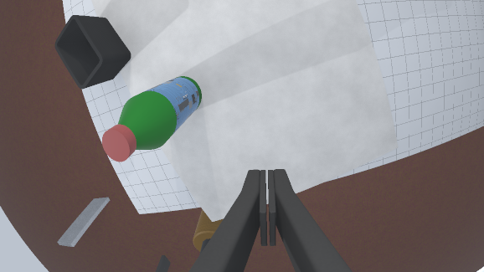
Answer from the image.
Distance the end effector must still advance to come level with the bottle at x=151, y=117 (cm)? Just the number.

10

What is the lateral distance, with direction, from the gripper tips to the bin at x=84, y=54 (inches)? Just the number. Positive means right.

-12

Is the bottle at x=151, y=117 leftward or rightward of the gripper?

left

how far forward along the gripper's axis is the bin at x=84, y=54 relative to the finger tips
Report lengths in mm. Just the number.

221

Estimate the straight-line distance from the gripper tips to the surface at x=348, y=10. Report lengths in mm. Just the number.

314

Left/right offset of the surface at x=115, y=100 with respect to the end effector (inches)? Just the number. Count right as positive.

-11

